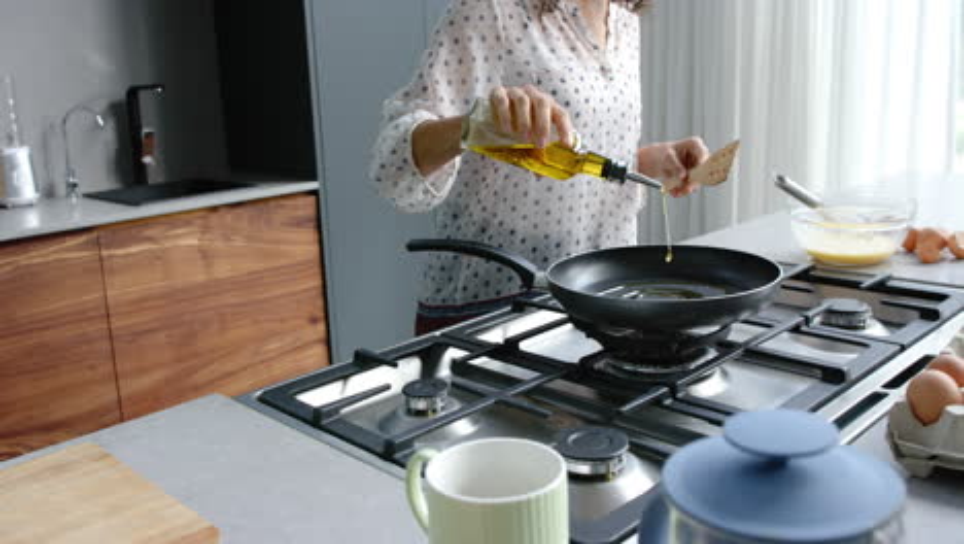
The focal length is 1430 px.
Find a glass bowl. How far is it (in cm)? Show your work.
Position in the image: (851, 231)
Endpoints: (794, 235), (907, 227)
Apparent size = sqrt((907 - 794)^2 + (235 - 227)^2) = 113 px
True size ≈ 17.7 cm
Distance from the camera = focal length * true size / apparent size = 1430 * 17.7 / 113 = 224.0 cm
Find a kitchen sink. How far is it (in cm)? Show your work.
Position in the image: (165, 190)
Endpoints: (87, 196), (252, 184)
Apparent size = sqrt((252 - 87)^2 + (196 - 184)^2) = 165 px
True size ≈ 41.8 cm
Distance from the camera = focal length * true size / apparent size = 1430 * 41.8 / 165 = 362.3 cm
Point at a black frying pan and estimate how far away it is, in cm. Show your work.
Position in the image: (641, 285)
Endpoints: (410, 248), (769, 293)
Apparent size = sqrt((769 - 410)^2 + (293 - 248)^2) = 362 px
True size ≈ 48.8 cm
Distance from the camera = focal length * true size / apparent size = 1430 * 48.8 / 362 = 192.8 cm
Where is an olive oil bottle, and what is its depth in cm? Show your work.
Position in the image: (542, 157)
Endpoints: (462, 130), (662, 188)
Apparent size = sqrt((662 - 462)^2 + (188 - 130)^2) = 208 px
True size ≈ 28.4 cm
Distance from the camera = focal length * true size / apparent size = 1430 * 28.4 / 208 = 195.2 cm
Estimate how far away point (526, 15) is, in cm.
227.5
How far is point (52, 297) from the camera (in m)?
2.96
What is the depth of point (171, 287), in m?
3.18
